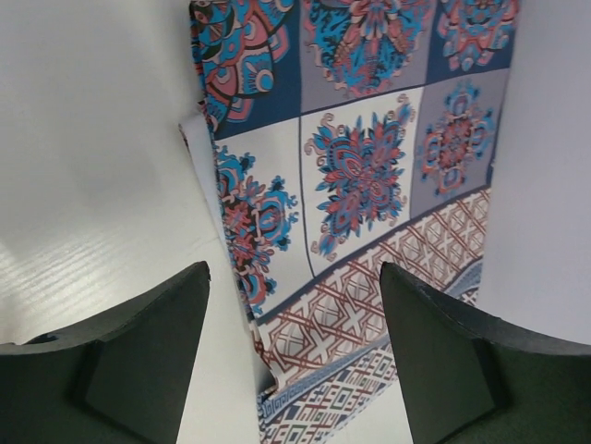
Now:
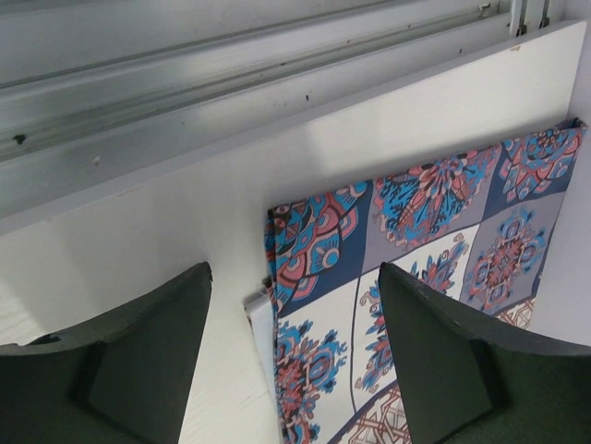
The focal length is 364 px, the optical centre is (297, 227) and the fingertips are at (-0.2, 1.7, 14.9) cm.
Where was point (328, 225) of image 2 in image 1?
[256, 38]
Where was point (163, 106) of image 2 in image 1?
out of view
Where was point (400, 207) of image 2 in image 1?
[334, 41]
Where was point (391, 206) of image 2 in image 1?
[324, 37]
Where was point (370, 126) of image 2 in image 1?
out of view
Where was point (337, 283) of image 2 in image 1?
[276, 116]
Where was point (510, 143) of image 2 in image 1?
out of view
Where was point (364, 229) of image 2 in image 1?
[297, 56]
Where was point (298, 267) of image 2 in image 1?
[229, 81]
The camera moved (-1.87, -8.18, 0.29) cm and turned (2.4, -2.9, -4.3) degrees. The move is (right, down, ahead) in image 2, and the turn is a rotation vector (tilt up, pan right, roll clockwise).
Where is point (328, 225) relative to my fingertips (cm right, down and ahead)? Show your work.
Match in image 1: (256, 38)
Lens distortion: small
Corrected for the turn = (256, 38) rotated by (-2.4, 2.9, 4.3) degrees = (289, 56)
Parallax in y = 56 - 225 = -169 px
Pixels from centre = 56 - 227 = -171 px
Depth = (focal length × move down - pixels from centre × move ahead) / parallax = (364 × (-8.18) - (-171) × 0.29) / (-169) = (-2977.52 - (-49.59)) / (-169) = -2927.93 / (-169) = 17.3 cm
Right of the camera = (x - centre x) × depth / focal length = (328 - 297) × 17.3 / 364 = 1.5 cm
Down from the camera = (y - centre y) × depth / focal length = (225 - 227) × 17.3 / 364 = -0.1 cm
Offset = (right, down, depth) - fingertips = (1.5, -0.1, 17.3) - (-0.2, 1.7, 14.9) = (1.7, -1.8, 2.4) cm
Between the fingers? no
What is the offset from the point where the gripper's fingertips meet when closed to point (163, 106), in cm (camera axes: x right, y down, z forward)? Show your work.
Match in image 1: out of view, so can't triangulate
Depth ≈ 13.2 cm
Right of the camera = (x - centre x) × depth / focal length = (163 - 297) × 13.2 / 364 = -4.9 cm
Down from the camera = (y - centre y) × depth / focal length = (106 - 227) × 13.2 / 364 = -4.4 cm
Offset = (right, down, depth) - fingertips = (-4.9, -4.4, 13.2) - (-0.2, 1.7, 14.9) = (-4.7, -6.1, -1.7) cm
Between the fingers? no
